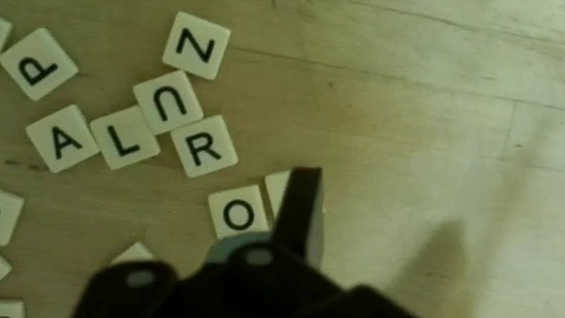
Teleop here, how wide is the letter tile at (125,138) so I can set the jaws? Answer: 18 millimetres
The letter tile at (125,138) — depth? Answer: 230 millimetres.
